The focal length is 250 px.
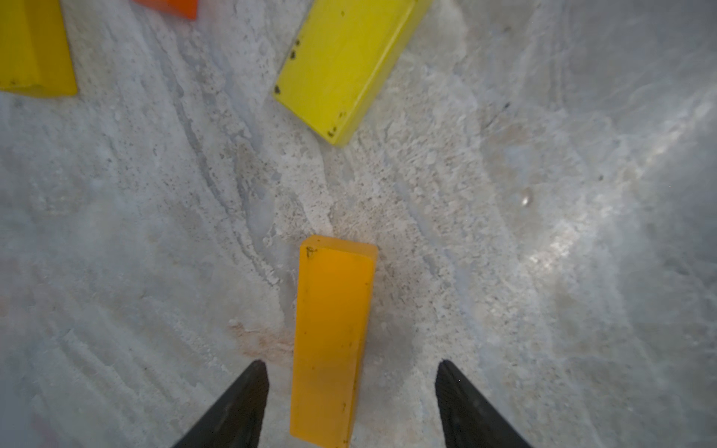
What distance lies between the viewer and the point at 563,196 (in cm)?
8.6

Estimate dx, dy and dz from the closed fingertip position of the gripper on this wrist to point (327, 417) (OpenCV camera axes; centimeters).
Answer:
(-1.2, 3.0, 1.8)

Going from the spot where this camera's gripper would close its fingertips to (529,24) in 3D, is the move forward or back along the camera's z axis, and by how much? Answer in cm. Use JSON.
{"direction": "back", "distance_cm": 1.7}

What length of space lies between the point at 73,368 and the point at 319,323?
20.5 cm

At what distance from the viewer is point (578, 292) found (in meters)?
0.092

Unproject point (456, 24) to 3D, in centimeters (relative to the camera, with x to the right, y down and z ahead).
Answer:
(3.4, -6.2, 8.2)

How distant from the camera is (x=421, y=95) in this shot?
0.089 metres

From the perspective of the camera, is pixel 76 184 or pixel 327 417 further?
pixel 76 184

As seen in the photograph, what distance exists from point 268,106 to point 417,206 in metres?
0.071

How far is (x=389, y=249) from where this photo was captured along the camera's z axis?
0.342 feet

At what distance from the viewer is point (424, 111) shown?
90 mm

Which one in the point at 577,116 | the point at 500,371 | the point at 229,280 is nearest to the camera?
the point at 577,116

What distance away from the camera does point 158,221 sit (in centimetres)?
12.9

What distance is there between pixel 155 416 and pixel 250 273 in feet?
0.434

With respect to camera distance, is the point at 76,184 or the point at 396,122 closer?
the point at 396,122

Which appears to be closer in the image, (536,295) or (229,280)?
(536,295)

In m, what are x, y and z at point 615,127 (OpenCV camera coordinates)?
(0.082, -0.030, 0.079)

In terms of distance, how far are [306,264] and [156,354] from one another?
0.129 meters

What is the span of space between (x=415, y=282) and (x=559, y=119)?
7.2 centimetres

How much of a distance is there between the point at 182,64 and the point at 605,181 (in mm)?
166

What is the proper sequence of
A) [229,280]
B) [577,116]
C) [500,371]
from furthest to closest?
[229,280]
[500,371]
[577,116]

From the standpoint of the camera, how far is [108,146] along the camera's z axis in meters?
0.125

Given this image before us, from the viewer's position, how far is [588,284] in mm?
90

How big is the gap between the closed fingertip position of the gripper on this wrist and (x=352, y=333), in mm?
12

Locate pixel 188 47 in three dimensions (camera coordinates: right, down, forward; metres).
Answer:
(-0.069, -0.070, 0.105)

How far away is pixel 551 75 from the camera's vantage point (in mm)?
80

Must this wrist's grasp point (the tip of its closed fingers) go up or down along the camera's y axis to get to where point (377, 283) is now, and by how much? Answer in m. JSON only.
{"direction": "up", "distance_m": 0.028}
